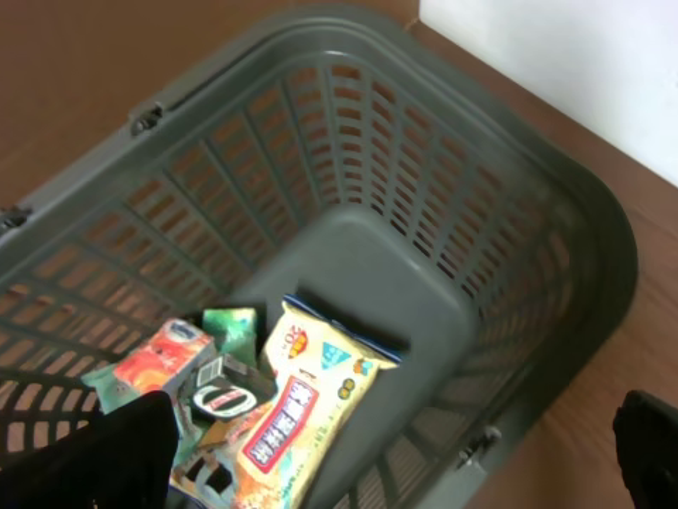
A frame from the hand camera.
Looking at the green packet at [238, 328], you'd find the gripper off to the right in this shot.
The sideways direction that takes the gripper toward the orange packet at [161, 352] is left.
